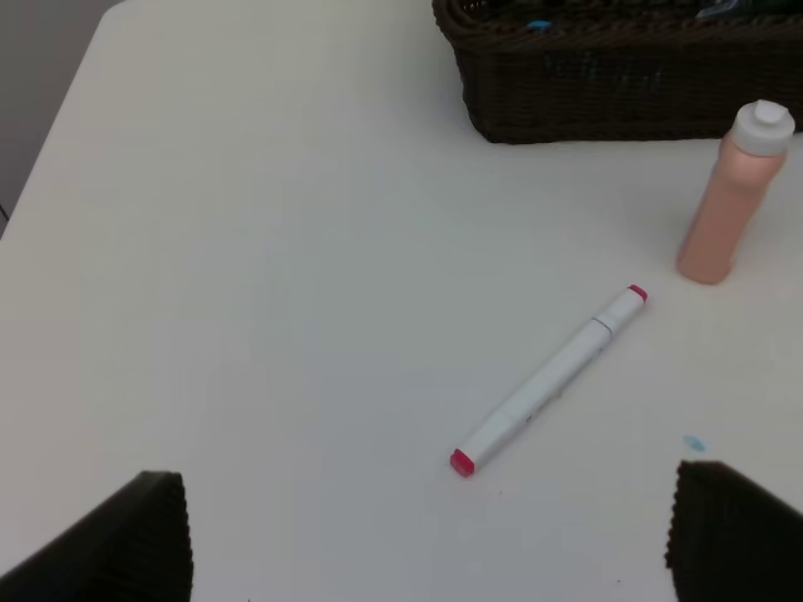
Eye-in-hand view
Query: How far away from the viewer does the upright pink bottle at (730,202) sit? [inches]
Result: 16.5 in
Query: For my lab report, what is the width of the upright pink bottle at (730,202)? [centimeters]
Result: 3.0 cm
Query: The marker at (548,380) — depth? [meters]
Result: 0.420 m
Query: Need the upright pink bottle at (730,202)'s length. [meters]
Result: 0.113 m
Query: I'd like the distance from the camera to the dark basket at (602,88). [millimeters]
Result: 487 mm
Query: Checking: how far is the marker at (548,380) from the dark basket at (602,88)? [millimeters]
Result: 197 mm
